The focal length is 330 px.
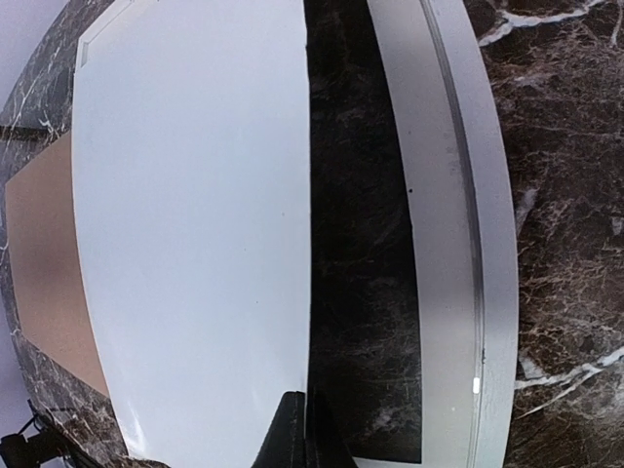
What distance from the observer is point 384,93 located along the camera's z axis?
0.145 meters

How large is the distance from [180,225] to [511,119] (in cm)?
19.4

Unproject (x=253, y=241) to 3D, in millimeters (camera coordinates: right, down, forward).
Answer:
(-26, 4, 176)

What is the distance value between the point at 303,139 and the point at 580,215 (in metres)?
0.136

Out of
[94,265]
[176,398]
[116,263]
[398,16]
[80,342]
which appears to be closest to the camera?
[398,16]

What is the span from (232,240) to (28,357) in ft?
2.134

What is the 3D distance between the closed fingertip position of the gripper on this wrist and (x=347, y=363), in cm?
7.7

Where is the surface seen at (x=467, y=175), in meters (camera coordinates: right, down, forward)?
(0.071, -0.025, 0.130)

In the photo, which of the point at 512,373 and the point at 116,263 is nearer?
the point at 512,373

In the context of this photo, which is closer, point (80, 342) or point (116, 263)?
point (116, 263)

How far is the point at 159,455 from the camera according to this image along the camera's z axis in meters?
0.253

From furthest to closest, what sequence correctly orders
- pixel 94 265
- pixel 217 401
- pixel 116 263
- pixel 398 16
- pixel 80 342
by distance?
pixel 80 342 → pixel 94 265 → pixel 116 263 → pixel 217 401 → pixel 398 16

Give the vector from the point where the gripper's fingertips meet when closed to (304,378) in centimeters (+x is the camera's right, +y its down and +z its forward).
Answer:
(0.0, 2.8, 8.1)

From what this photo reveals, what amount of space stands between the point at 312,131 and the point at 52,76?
0.421m

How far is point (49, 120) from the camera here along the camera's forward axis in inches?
13.10

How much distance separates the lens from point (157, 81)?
0.690 feet

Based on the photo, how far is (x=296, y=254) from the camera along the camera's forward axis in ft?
0.549

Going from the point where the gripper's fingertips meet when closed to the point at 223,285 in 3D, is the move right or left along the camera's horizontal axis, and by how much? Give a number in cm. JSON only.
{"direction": "left", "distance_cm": 4.7}

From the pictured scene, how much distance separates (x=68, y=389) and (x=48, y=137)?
36.0 centimetres

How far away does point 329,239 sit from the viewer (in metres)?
0.165

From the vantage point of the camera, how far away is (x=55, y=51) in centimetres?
33.1

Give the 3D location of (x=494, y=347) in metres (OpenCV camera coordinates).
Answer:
(0.082, 0.048, 0.121)

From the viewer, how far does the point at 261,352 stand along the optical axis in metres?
0.177

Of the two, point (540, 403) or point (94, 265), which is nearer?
point (540, 403)

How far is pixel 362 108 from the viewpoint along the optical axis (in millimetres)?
151

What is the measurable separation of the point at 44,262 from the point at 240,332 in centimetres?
36.0

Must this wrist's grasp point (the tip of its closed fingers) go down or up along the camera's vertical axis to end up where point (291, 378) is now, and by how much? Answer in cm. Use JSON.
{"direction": "down", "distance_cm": 2.7}
